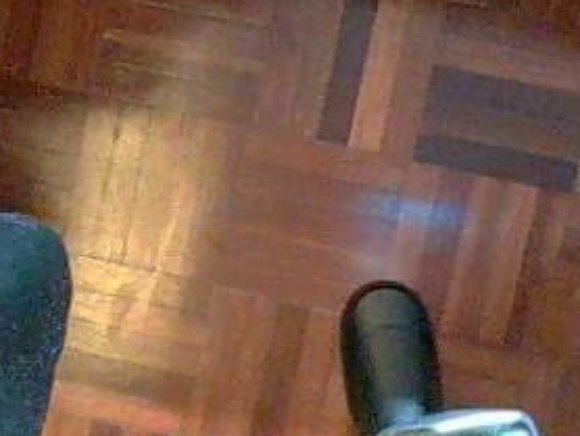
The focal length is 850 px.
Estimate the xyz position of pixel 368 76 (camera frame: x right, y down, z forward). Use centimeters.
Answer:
(5.9, -10.8, 64.0)

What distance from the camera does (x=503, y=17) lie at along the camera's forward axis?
638 mm

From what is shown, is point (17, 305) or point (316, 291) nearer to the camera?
point (17, 305)

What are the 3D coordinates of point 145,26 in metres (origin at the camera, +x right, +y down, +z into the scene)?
(-0.112, -0.148, 0.645)

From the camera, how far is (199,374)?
654 millimetres

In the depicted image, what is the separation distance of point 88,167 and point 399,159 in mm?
240

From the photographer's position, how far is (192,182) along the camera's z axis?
0.648m

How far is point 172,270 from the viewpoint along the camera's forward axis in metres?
0.651

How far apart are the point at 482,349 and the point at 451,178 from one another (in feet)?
0.437

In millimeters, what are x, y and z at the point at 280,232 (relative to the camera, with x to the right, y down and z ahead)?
(-8, 11, 647)

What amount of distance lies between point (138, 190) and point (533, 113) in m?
0.307

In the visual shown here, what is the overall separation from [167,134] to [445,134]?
212 mm

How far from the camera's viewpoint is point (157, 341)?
654mm

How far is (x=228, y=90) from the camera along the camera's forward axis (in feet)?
2.113

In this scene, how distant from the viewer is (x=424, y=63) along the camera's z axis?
25.17 inches

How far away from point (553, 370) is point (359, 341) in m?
0.153

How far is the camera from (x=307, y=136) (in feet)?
2.111

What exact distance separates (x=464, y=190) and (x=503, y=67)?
9.8 cm

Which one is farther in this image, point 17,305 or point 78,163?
point 78,163

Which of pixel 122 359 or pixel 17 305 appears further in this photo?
pixel 122 359

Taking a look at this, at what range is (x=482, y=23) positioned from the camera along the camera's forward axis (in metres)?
0.638
